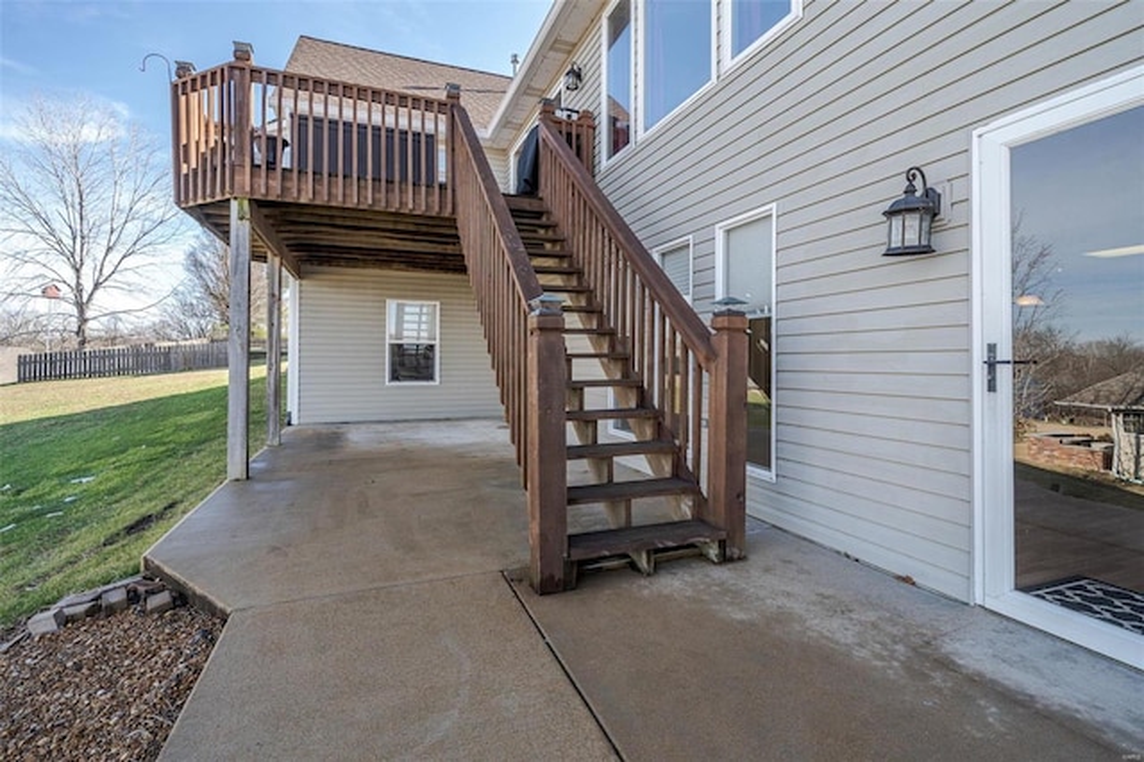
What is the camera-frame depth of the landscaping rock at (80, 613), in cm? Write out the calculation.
Opposite edges: (59, 616), (101, 603)
True size across the view ≈ 20.7 cm
Size in pixels = √((101 − 59)² + (616 − 603)²) = 44 px
Focal length ≈ 580 px
Distance from the camera = focal length × true size ÷ size in pixels = 580 × 20.7 ÷ 44 = 272.9 cm
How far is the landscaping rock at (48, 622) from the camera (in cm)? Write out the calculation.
Opposite edges: (26, 629), (66, 617)
True size across the view ≈ 18.9 cm
Size in pixels = √((66 − 26)² + (629 − 617)²) = 42 px
Distance from the camera = focal length × true size ÷ size in pixels = 580 × 18.9 ÷ 42 = 261.0 cm
